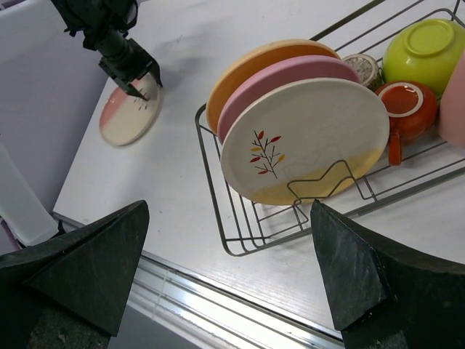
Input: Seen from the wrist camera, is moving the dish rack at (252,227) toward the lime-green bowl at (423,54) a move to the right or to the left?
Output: right
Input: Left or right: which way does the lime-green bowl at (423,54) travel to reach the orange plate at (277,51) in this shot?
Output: left
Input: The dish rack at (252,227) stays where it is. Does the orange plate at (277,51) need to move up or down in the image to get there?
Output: down
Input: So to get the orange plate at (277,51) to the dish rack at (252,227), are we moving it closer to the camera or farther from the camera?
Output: farther
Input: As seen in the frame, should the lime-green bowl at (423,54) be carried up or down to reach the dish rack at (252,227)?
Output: down
